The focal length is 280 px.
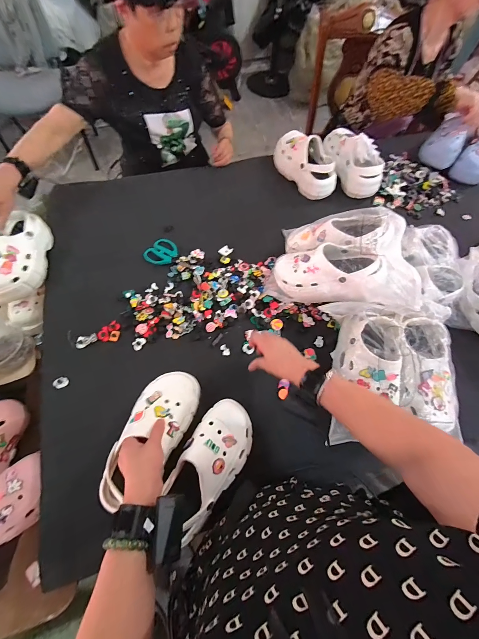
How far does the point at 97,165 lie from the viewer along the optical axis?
6.534ft

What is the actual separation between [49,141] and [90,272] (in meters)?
0.413

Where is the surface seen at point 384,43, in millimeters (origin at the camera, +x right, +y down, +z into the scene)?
(467, -891, 873)

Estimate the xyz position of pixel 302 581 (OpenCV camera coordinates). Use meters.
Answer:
(0.051, 0.210, 0.224)

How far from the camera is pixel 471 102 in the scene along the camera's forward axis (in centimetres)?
81.0

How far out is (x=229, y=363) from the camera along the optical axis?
2.132 ft

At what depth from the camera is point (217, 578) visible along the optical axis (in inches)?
11.62

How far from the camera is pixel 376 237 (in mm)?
583

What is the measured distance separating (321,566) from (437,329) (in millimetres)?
541

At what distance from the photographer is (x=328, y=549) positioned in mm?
238

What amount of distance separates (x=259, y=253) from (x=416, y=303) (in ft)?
1.565

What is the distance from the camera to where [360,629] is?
7.25 inches

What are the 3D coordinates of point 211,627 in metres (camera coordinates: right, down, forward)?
(-0.022, 0.248, 0.226)

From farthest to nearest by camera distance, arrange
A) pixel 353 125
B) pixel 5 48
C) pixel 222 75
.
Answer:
pixel 222 75 > pixel 5 48 > pixel 353 125

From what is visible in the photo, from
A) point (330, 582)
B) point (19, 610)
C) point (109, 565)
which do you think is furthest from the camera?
point (19, 610)

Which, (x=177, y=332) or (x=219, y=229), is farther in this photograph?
(x=219, y=229)

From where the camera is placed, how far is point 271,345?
55.0 centimetres

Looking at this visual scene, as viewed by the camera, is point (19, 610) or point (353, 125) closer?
point (19, 610)

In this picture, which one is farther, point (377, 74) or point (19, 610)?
point (377, 74)

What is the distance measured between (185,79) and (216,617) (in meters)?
1.253

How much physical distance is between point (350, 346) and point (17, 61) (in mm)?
2380

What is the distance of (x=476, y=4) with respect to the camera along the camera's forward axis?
0.814m

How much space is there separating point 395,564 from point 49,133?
1.115m
